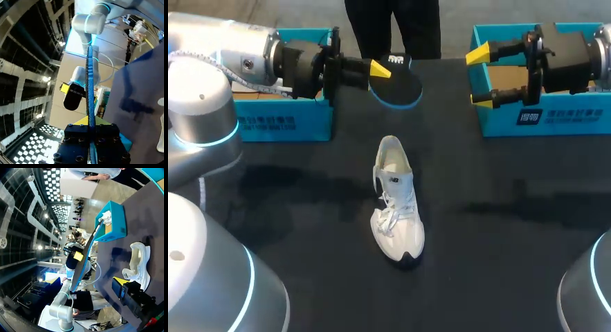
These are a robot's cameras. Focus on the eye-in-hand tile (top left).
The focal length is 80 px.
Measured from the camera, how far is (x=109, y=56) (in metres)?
2.214

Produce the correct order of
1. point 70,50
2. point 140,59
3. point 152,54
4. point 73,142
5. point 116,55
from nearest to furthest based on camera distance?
point 73,142 < point 152,54 < point 140,59 < point 70,50 < point 116,55

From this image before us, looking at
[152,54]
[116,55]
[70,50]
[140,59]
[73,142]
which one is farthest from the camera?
[116,55]

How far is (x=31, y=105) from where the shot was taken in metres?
5.699

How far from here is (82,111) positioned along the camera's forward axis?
2398mm

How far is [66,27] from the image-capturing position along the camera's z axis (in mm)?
5396

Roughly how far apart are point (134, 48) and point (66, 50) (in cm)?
198.2

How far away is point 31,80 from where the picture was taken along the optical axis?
5.270 metres

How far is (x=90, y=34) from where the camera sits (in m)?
0.440

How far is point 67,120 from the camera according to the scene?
7.861ft

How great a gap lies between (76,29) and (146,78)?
0.526m

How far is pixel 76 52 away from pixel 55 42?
537.4 cm

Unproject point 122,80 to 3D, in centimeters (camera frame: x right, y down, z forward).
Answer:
(41.0, -1.4, 77.7)

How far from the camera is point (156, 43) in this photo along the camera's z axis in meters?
1.041

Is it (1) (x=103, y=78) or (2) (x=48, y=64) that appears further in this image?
(2) (x=48, y=64)

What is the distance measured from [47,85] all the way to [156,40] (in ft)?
26.168

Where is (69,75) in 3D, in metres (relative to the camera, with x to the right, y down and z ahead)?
(-0.361, -0.185, 2.286)

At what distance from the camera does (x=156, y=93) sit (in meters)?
0.295

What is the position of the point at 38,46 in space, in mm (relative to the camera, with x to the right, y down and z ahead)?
(-3101, -2444, 4714)

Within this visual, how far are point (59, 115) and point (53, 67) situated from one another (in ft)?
18.587

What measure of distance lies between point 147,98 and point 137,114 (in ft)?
0.402

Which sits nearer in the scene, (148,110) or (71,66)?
(148,110)
